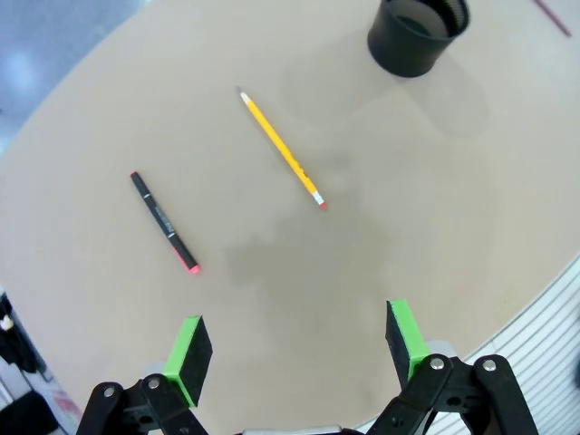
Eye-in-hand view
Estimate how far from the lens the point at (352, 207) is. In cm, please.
I'd say 33.9 cm.

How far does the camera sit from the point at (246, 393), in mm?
Roughly 362 mm.

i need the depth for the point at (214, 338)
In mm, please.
It's roughly 359 mm from the lens.

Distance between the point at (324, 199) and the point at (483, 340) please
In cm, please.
About 26.2 cm, straight-line.

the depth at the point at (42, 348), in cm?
Depth: 38.1 cm.

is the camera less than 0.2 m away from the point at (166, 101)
No

